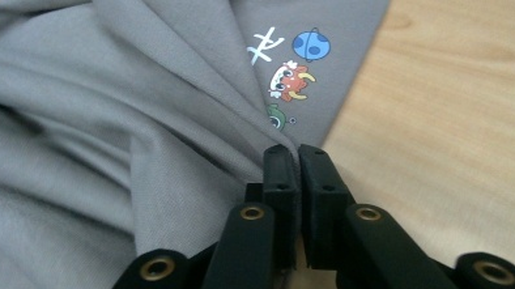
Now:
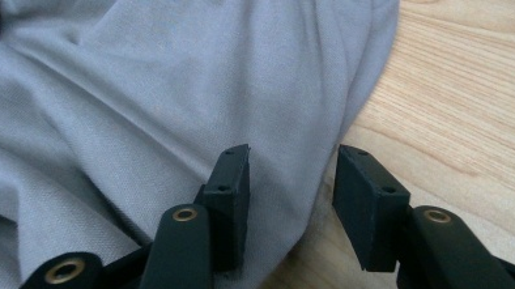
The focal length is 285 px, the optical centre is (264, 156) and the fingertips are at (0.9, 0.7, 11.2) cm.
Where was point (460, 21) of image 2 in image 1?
[434, 46]
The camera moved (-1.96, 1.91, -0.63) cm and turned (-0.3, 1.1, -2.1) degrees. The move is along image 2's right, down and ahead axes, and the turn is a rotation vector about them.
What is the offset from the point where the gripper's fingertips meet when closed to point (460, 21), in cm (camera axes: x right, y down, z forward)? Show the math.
Same point in image 1: (434, 46)
Lens distortion: small
Corrected for the turn = (434, 46) rotated by (0.3, -1.1, 2.1) degrees = (431, 52)
Disparity in y = 52 - 21 = 31 px
Pixels from centre = 52 - 156 = -104 px
Depth = (focal length * move down - pixels from centre * move ahead) / disparity = (285 * 1.91 - (-104) * (-0.63)) / 31 = (544.35 - 65.52) / 31 = 478.83 / 31 = 15.4 cm
Right of the camera ~ 10.7 cm
Down from the camera ~ -7.4 cm
From the fingertips = (right, down, depth) - fingertips = (10.7, -7.4, 15.4) - (0.9, 0.7, 11.2) = (9.8, -8.1, 4.2) cm
If I closed now, would that point be between the fingertips? no
